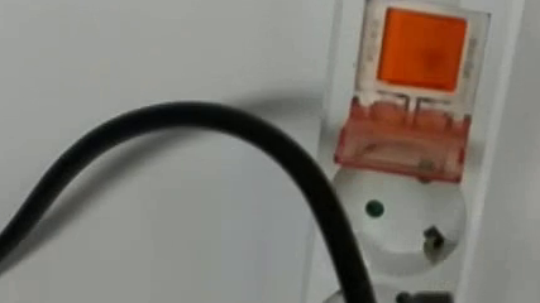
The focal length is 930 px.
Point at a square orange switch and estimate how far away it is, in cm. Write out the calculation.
Position in the image: (425, 37)
Edges: (381, 44), (461, 57)
Apparent size = sqrt((461 - 381)^2 + (57 - 44)^2) = 81 px
Real size: about 2.1 cm
Depth = focal length * real size / apparent size = 930 * 2.1 / 81 = 24.1 cm
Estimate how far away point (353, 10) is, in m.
0.24
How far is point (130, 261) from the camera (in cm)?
31.8
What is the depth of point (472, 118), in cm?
24.8
